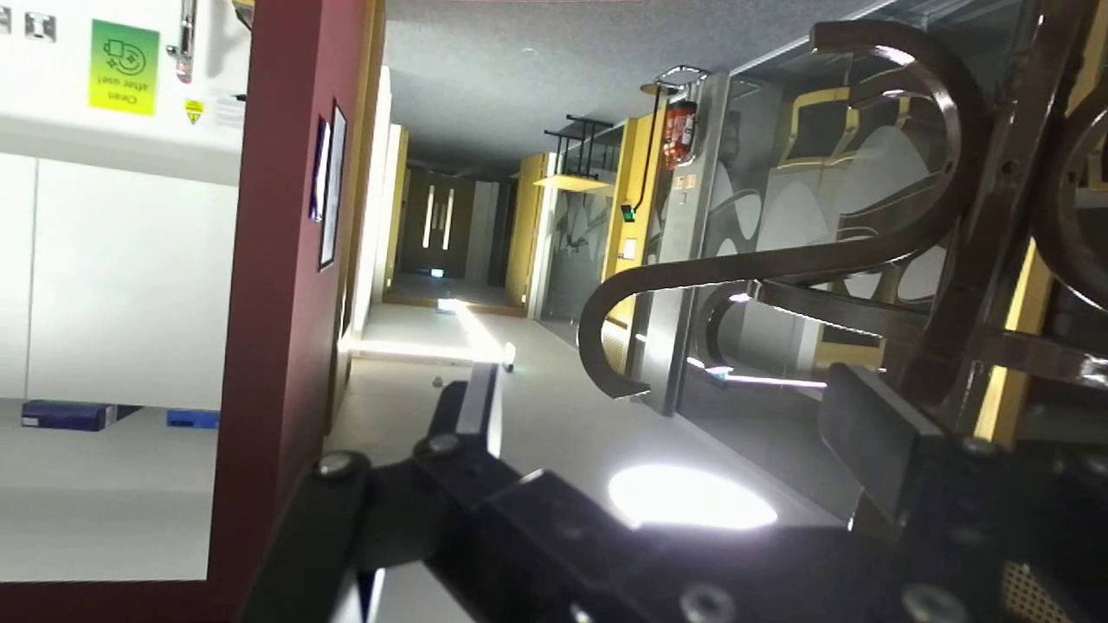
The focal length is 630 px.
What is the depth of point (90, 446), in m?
2.267
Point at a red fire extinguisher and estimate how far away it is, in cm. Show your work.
Position in the image: (682, 109)
Endpoints: (675, 167), (683, 100)
Apparent size = √((683 − 675)² + (167 − 100)²) = 67 px
Physical size ≈ 59.2 cm
Depth = focal length × physical size / apparent size = 630 × 59.2 / 67 = 556.7 cm
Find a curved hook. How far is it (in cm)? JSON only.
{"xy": [806, 265], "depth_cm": 42.9}
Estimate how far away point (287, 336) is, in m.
1.948
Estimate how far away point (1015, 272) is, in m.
0.404
